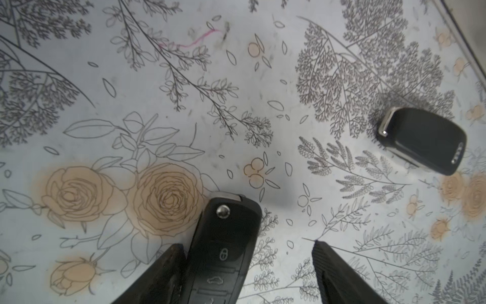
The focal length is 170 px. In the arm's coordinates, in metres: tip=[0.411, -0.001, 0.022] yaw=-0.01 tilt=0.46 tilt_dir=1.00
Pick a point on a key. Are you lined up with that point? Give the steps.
Key: pixel (226, 244)
Where the gripper would land: (246, 249)
Error right in the picture ≈ -0.012 m
Error up in the picture ≈ 0.008 m
Picture right, in the arm's axes = (cos(yaw), sin(yaw)) = (cos(-0.01), sin(-0.01)) = (1.000, -0.010)
Picture up, in the arm's axes = (-sin(yaw), cos(yaw)) = (0.010, 1.000)
Move = error right × picture right + error up × picture up = -0.012 × (1.000, -0.010) + 0.008 × (0.010, 1.000) = (-0.012, 0.008) m
Target = tip + move = (0.411, -0.001) + (-0.012, 0.008) = (0.399, 0.007) m
Distance to move = √((-0.012)² + 0.008²) = 0.014 m
Lined up (within 0.02 m)? 0.014 < 0.02, so yes
